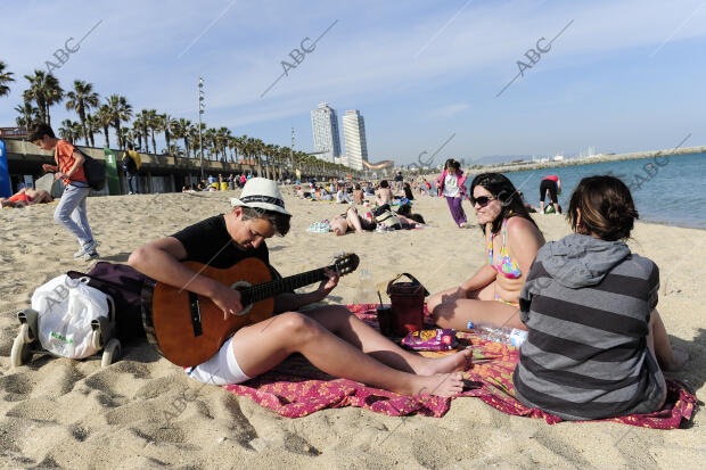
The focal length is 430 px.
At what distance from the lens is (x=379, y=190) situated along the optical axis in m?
13.3

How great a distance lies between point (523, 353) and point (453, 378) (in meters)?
0.43

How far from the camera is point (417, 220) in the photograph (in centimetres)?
1070

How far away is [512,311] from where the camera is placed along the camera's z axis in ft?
10.4

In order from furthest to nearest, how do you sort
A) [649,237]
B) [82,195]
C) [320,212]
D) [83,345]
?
[320,212] → [649,237] → [82,195] → [83,345]

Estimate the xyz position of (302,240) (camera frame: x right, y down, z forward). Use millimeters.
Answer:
(-1010, 114, 8547)

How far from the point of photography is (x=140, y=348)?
10.5ft

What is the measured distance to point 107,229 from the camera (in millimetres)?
8531

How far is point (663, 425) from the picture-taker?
2057 millimetres

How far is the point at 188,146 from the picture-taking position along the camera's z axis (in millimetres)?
60531

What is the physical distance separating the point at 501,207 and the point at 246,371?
82.8 inches

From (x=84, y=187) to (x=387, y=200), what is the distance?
883 cm

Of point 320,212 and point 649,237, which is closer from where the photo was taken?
point 649,237

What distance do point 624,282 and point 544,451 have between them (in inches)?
32.5

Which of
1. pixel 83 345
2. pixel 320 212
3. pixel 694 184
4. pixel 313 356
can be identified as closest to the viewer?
pixel 313 356

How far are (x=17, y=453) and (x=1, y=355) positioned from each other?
1426 millimetres

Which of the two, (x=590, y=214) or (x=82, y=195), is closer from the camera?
(x=590, y=214)

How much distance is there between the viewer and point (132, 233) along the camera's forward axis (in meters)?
8.31

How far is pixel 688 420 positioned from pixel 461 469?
1.26 m

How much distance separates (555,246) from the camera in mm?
2074

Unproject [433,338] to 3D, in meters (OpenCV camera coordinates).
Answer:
(0.58, 0.75, 3.09)

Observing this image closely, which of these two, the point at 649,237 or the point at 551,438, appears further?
the point at 649,237

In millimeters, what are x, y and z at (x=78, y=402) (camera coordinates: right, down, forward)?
(-1549, 943, 2414)
